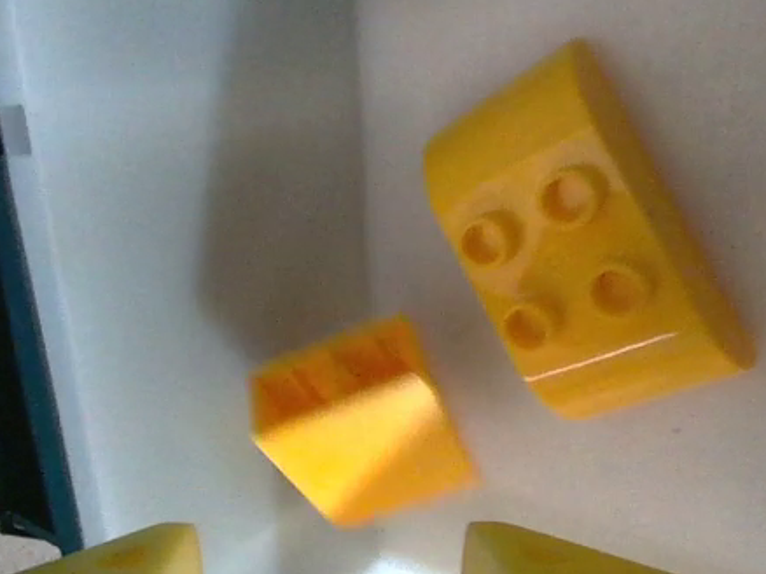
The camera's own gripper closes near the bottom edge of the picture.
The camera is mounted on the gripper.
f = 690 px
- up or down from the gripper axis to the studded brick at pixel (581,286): up
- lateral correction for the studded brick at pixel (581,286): right
